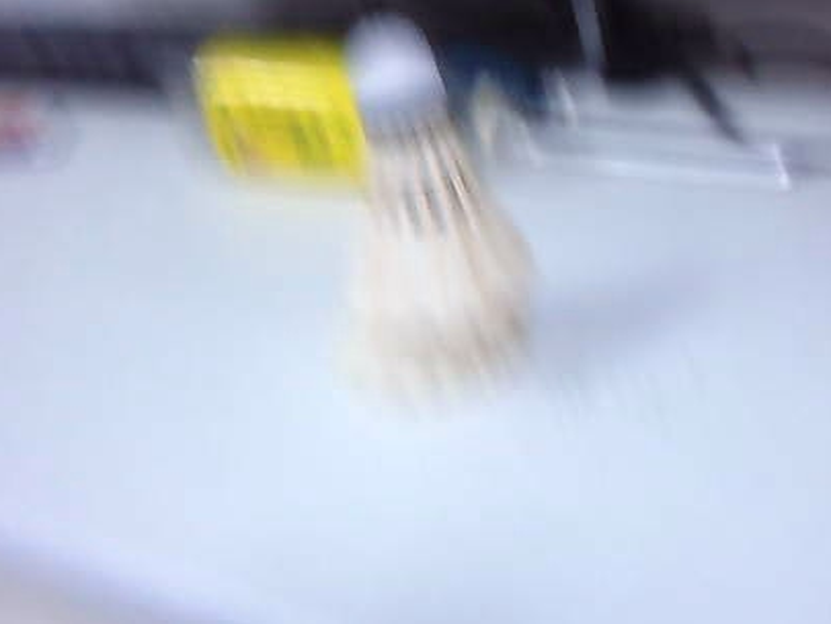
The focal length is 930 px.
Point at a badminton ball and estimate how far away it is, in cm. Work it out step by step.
Pixel: (442, 282)
Edges: (436, 63), (441, 388)
Size in pixels = √((441 - 436)² + (388 - 63)²) = 325 px
True size ≈ 9.8 cm
Distance from the camera = focal length × true size / size in pixels = 930 × 9.8 / 325 = 28.0 cm
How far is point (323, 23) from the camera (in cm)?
65.7
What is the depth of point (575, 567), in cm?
23.8
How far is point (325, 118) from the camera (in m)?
0.429
